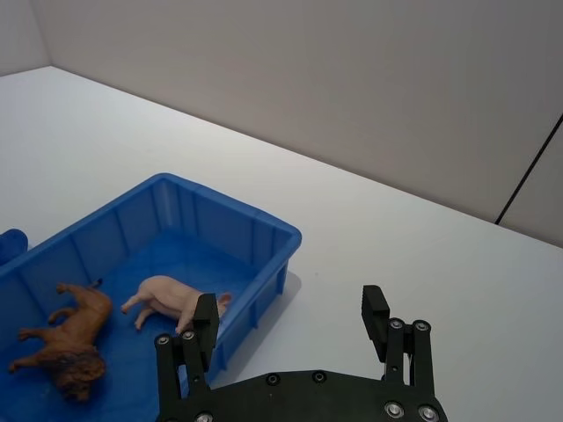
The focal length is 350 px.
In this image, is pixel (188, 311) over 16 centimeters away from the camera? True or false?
true
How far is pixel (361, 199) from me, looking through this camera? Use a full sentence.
The camera is separated from pixel (361, 199) by 49.1 centimeters.
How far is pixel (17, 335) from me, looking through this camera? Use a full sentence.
Seen from the camera, pixel (17, 335) lies at a depth of 27.8 centimeters.
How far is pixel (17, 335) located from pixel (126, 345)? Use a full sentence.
The vector from pixel (17, 335) to pixel (126, 345) has a length of 8.5 centimeters.
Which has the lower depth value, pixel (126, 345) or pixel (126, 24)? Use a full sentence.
In the comparison between pixel (126, 345) and pixel (126, 24), the closer to the camera is pixel (126, 345).
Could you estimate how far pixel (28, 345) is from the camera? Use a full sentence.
Seen from the camera, pixel (28, 345) lies at a depth of 28.2 centimeters.
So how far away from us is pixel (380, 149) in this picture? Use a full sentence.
From where the picture was taken, pixel (380, 149) is about 50.7 centimeters away.
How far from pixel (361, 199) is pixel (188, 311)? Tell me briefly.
Straight-line distance, pixel (188, 311) to pixel (361, 199): 29.5 centimeters.
